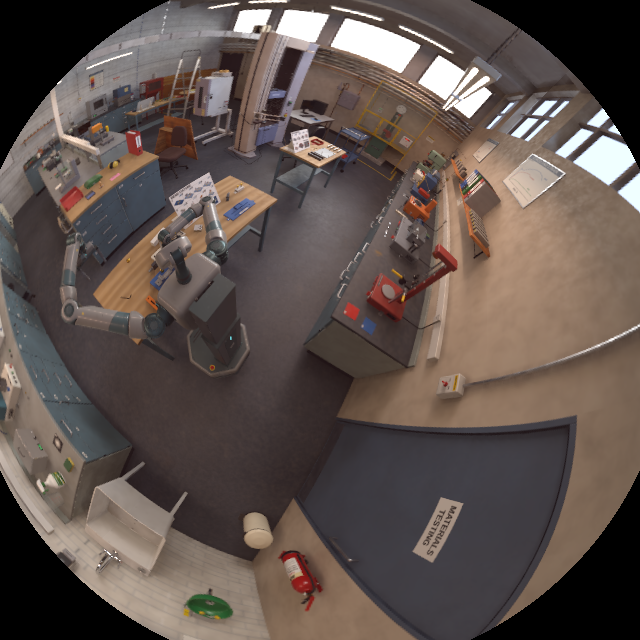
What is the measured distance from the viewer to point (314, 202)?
309.6 cm

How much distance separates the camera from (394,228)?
206.4 centimetres

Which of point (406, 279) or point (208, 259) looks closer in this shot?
point (208, 259)

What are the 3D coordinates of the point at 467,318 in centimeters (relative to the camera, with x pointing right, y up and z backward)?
(96.4, 1.0, -116.4)

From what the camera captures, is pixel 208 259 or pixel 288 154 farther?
pixel 288 154

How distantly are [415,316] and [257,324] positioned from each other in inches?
59.96

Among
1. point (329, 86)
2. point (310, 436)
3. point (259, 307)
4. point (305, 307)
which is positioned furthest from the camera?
point (329, 86)

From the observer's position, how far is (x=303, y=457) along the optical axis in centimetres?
180.6

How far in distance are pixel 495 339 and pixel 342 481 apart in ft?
4.642

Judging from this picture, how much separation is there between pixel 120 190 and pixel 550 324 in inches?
137.82

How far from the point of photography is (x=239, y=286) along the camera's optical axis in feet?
7.203

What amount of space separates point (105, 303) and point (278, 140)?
4.514 metres

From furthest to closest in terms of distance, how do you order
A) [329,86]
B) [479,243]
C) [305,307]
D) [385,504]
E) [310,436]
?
[329,86] > [305,307] > [310,436] > [479,243] > [385,504]

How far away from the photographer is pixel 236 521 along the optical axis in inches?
51.55

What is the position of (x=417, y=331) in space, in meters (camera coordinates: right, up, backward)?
(0.807, -0.095, -1.638)

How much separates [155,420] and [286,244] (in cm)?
251.3

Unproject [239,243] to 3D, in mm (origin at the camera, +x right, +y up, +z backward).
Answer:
(-988, 939, -2375)

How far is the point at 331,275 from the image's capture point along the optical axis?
8.763ft

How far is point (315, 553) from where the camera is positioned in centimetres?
81.5

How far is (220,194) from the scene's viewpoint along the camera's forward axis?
1550mm

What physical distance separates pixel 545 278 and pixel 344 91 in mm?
6479

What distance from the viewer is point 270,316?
7.241 feet

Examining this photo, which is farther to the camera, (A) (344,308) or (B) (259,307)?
(B) (259,307)
